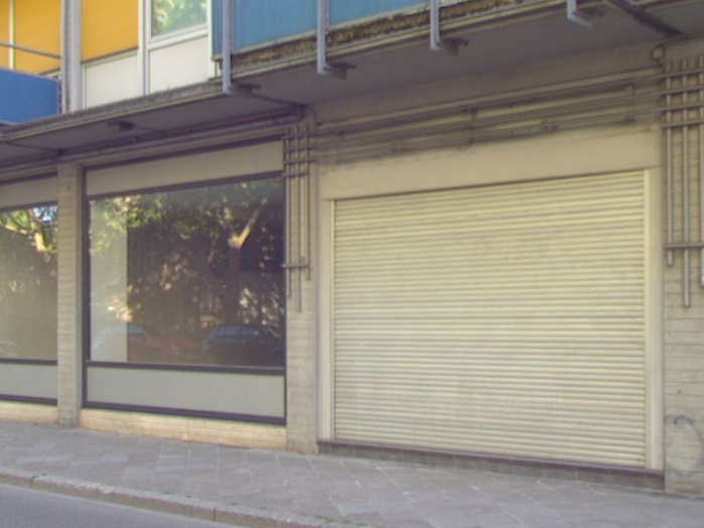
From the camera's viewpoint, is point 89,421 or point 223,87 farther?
point 89,421

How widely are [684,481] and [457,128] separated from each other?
3.64 m

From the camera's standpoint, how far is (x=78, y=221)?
1291cm

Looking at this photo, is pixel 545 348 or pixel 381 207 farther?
pixel 381 207

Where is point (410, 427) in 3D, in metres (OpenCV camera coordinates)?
(0.56, 1.54, 9.79)

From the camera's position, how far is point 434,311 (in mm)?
9662

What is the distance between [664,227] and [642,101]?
1036mm

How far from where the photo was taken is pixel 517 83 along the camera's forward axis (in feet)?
29.9

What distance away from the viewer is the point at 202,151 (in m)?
11.6

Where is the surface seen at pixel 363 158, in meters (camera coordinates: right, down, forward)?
(0.10, -1.03, 10.21)

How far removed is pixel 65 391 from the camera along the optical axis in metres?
12.9

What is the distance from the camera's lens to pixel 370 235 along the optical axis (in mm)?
10135

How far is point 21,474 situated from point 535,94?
19.8 ft

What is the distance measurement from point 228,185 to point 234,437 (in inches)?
113

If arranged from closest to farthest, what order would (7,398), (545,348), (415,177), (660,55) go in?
(660,55) < (545,348) < (415,177) < (7,398)

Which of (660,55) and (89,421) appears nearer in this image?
(660,55)

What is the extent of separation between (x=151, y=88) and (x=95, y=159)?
3.93 ft

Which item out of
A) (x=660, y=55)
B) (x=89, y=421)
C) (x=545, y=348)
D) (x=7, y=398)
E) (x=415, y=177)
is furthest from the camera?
(x=7, y=398)

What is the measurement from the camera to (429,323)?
382 inches

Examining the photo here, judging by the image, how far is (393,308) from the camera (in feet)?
32.6

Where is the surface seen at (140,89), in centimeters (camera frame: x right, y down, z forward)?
(-265, -212, 1243)

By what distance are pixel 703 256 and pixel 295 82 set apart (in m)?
3.87

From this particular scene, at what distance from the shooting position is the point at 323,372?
1041 cm
